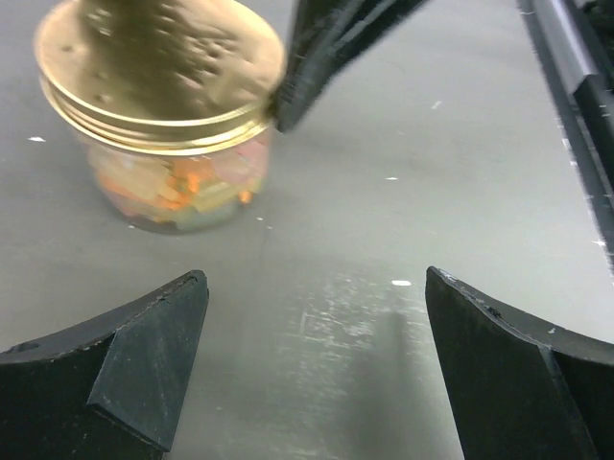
Question: How far does the camera sit from the surface at (407, 380)?
Answer: The depth is 14.8 cm.

Question: How far does the camera sit from the lidded jar near (164, 96)?
Answer: The depth is 11.8 cm.

Question: How far does the camera sit from the surface at (303, 223)?
Answer: The depth is 17.9 cm.

Question: How far does the camera sit from the surface at (260, 329)?
Answer: The depth is 14.9 cm.

Question: How far does the camera sit from the surface at (267, 402)?
Answer: The depth is 13.6 cm.

